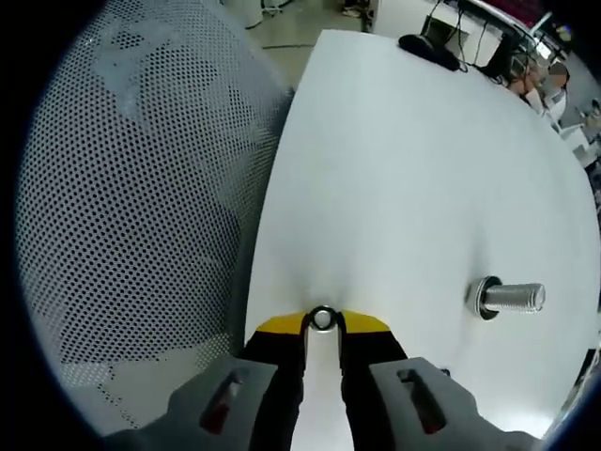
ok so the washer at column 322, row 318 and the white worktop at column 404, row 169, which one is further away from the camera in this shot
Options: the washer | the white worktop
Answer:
the white worktop
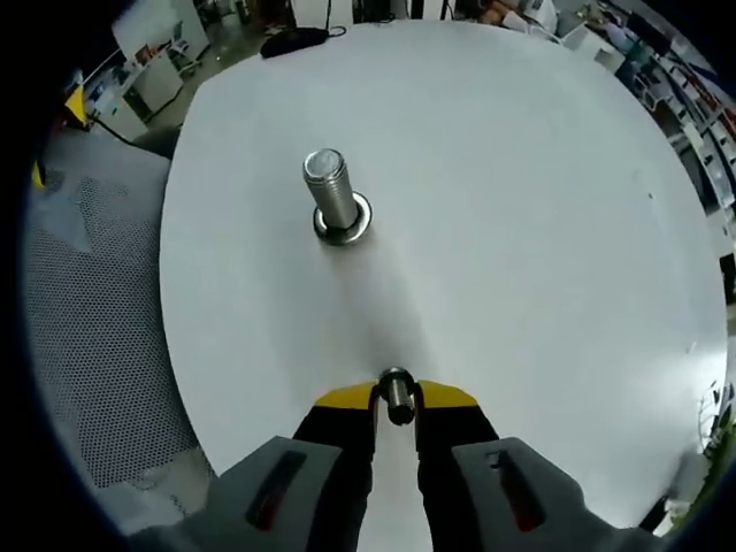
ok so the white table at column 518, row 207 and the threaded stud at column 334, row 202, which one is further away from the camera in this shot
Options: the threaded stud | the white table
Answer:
the white table
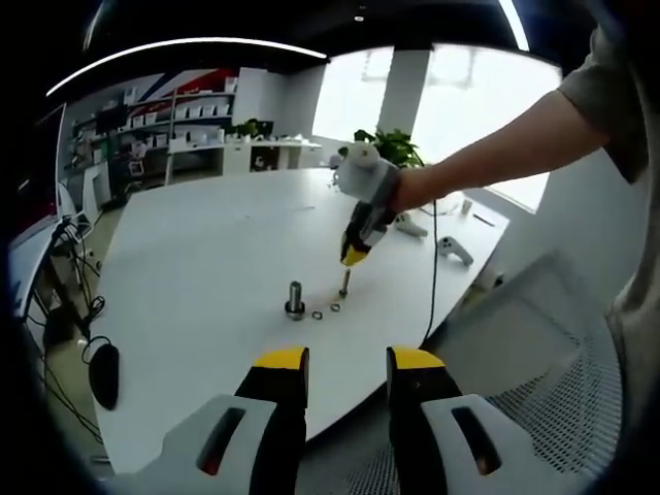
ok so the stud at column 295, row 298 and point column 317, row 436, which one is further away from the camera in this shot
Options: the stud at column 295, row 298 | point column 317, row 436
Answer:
the stud at column 295, row 298
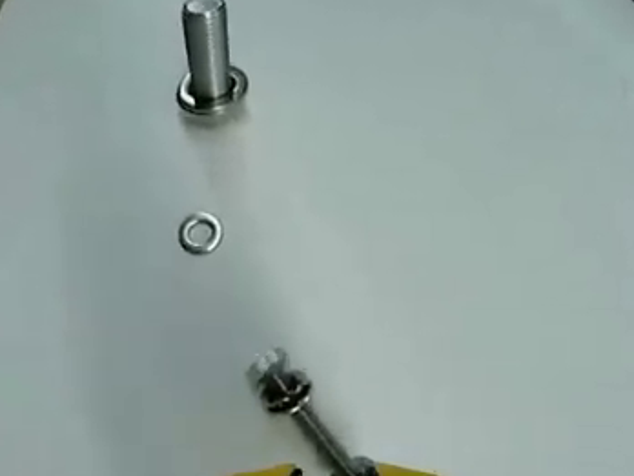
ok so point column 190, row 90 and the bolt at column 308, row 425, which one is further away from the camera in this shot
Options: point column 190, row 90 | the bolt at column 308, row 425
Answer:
point column 190, row 90
